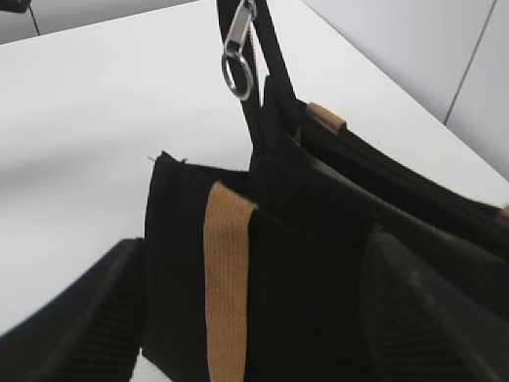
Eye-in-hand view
In gripper coordinates, the offset from the fingertips to the zipper at x=237, y=40 is 1 cm left, 4 cm up and 14 cm forward.
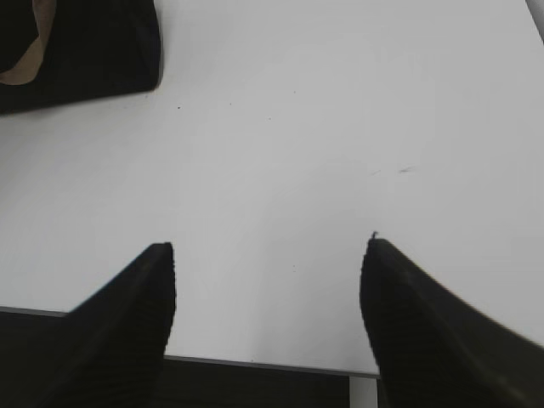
In gripper coordinates, the offset from the fingertips to the bag at x=94, y=51 is 16 cm left, 3 cm up and 32 cm forward.
